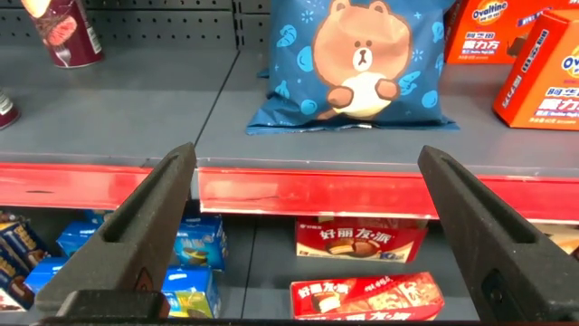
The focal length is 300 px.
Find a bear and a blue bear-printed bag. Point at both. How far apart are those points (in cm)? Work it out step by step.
Bear: at (363, 39), depth ≈ 24.4 cm
Blue bear-printed bag: at (356, 60), depth ≈ 24.8 cm
Gap in the image plane ≈ 1.6 cm
Depth gap = 24.8 - 24.4 = 0.4 cm
Distance = sqrt(gap in the image plane^2 + depth gap^2) = sqrt(1.6^2 + 0.4^2) = 1.6 cm
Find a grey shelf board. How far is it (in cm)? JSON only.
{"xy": [280, 268], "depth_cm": 56.0}
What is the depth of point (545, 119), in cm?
27.6
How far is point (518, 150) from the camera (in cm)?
25.9
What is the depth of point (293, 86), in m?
0.264
